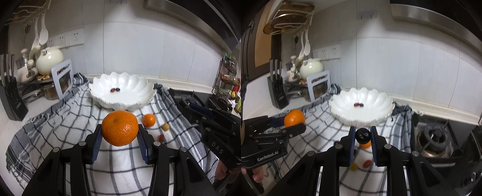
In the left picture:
Prompt: How far apart, point to point, are the checked cloth at (63, 132) and the cream teapot at (49, 60)? No need to be exact.
Response: Best guess: 32 centimeters.

Prompt: How far apart, point to point, are the spot at (152, 168) and the spot at (123, 137)? No need to be exact.
Response: Best guess: 17 centimeters.

Prompt: How far apart, point to point, are the spot at (122, 127) and the spot at (109, 73)? No need to be exact.
Response: Best guess: 47 centimeters.

Prompt: How far apart, point to point, are the spot at (70, 86) and the spot at (180, 132)? No need to be exact.
Response: Best guess: 55 centimeters.

Prompt: From the camera's point of view, is the cream teapot at (49, 60) or the checked cloth at (63, 132) farther away?
Response: I'd go with the cream teapot.

Prompt: Compute the depth of the spot at (152, 168) in camera coordinates. No need to be exact.
Response: I'd estimate 18 centimeters.

